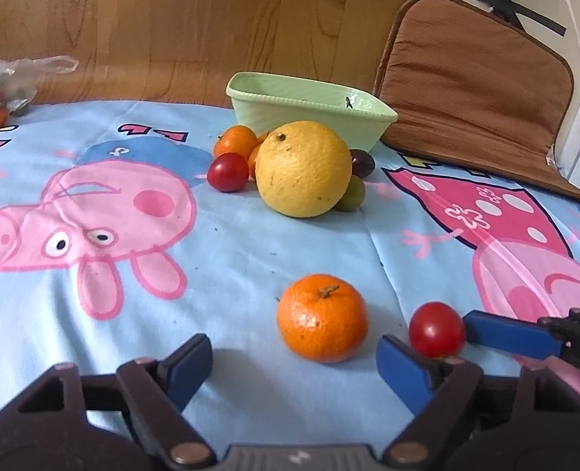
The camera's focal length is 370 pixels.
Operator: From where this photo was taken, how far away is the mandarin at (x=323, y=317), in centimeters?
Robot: about 14.6 cm
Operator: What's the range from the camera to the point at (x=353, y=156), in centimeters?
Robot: about 31.2 cm
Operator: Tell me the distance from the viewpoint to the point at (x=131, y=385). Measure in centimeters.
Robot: about 8.2 cm
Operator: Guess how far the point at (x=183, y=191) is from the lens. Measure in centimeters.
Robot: about 25.7 cm
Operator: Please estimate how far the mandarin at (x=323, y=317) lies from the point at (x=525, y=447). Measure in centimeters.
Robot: about 10.2 cm
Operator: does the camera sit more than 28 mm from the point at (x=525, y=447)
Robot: yes
